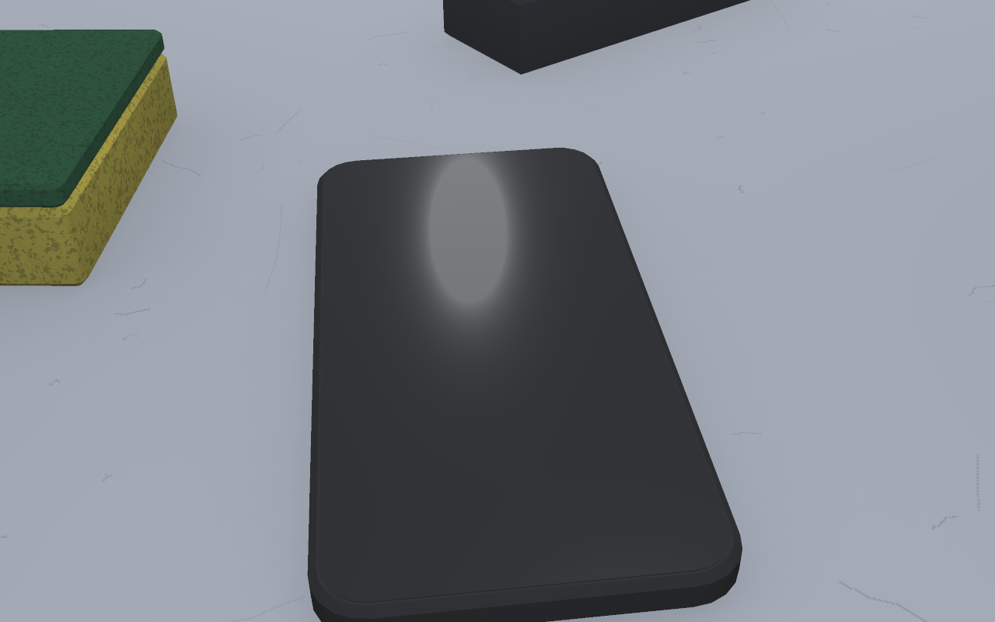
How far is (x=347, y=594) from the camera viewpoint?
0.610 feet

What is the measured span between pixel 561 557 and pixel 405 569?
2.6 centimetres

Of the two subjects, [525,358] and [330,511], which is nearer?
[330,511]

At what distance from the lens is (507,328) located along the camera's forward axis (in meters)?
0.243

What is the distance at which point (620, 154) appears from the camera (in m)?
0.323

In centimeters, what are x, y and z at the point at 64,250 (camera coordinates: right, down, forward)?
(-9.9, -1.4, 26.5)

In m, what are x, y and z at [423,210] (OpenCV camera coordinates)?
(-0.018, -0.025, 0.283)

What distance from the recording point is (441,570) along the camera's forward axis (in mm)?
190

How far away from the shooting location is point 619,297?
0.252 metres

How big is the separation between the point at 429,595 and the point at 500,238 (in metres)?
0.108

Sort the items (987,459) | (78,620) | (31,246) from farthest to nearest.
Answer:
(31,246)
(987,459)
(78,620)

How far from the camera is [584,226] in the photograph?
276 mm

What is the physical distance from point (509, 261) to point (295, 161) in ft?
0.287

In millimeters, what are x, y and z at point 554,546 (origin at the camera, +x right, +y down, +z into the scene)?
(10, 40, 194)

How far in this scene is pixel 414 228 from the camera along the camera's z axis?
0.906ft

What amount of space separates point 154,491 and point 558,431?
3.02 inches

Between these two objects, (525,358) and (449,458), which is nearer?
(449,458)

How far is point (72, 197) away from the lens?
26.5cm

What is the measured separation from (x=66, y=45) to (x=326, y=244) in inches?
4.26

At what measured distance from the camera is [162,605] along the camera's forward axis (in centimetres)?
19.5

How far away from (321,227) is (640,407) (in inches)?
3.82

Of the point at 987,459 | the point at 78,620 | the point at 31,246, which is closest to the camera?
the point at 78,620
